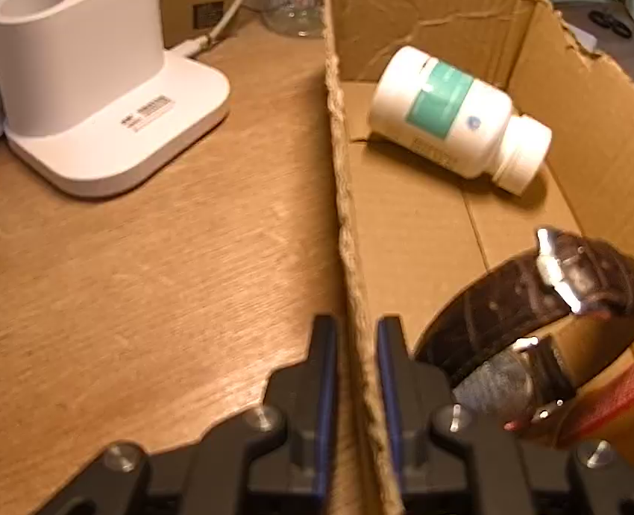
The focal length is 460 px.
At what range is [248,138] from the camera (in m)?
0.21

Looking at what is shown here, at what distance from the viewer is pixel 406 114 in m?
0.18

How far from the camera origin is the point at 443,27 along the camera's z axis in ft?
0.72

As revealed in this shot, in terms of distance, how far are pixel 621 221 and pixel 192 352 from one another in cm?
17.1

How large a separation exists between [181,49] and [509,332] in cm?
23.7

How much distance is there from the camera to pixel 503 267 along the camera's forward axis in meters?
0.10

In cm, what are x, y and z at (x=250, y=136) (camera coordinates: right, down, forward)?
(-3.2, -5.7, 21.0)

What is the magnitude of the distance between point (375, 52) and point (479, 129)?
3.67 inches

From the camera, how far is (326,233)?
0.18 m

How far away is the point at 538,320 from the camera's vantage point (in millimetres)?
88

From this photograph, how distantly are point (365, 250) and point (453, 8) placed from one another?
0.15 meters

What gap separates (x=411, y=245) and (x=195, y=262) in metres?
0.08

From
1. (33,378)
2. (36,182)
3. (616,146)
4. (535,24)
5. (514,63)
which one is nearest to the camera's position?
(33,378)

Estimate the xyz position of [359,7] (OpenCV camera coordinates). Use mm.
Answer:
(20, -129, 211)

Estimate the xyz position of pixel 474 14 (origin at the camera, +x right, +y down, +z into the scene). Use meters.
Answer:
(0.085, -0.132, 0.213)

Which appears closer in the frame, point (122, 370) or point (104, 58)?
point (122, 370)

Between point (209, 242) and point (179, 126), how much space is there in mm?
61

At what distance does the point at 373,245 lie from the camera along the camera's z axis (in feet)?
0.58

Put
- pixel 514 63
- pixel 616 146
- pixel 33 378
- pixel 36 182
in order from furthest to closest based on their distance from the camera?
1. pixel 514 63
2. pixel 36 182
3. pixel 616 146
4. pixel 33 378

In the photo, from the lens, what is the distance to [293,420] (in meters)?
0.08

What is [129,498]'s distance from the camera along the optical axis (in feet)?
0.20

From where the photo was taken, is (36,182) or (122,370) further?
(36,182)

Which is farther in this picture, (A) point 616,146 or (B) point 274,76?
(B) point 274,76
